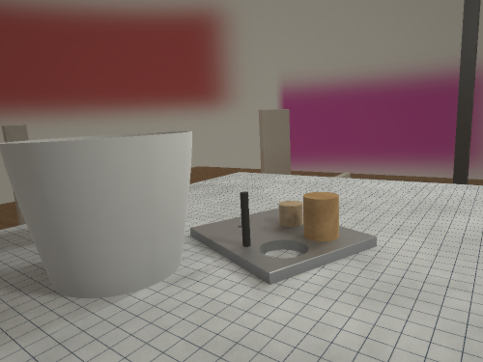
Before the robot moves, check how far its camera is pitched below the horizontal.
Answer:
10°
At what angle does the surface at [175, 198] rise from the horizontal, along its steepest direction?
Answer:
80°
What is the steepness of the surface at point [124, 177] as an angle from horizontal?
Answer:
82°
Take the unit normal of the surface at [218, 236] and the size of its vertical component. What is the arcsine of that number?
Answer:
89°
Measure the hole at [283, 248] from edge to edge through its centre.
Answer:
4.2 centimeters
